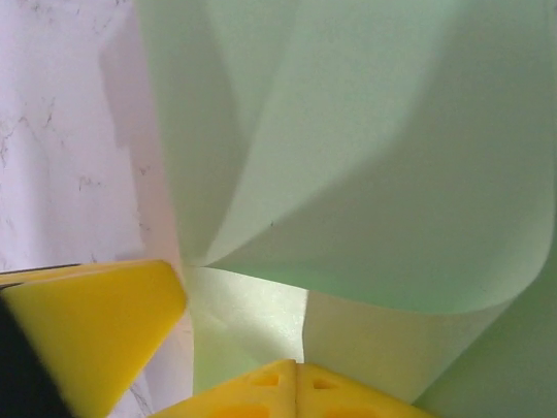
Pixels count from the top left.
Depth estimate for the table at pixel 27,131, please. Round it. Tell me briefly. 8 inches, roughly.
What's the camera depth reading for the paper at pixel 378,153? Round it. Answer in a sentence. The camera is 3 inches from the paper at pixel 378,153.
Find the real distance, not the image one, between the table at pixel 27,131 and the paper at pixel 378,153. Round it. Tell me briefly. Looks like 8 inches.
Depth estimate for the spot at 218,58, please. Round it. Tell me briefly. Roughly 4 inches from the viewpoint.
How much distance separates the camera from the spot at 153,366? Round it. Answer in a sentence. The camera is 6 inches from the spot at 153,366.
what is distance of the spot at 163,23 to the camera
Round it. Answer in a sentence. Its depth is about 4 inches.
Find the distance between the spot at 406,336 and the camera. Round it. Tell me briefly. Roughly 3 inches.
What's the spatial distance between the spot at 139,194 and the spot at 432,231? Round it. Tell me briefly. roughly 4 inches
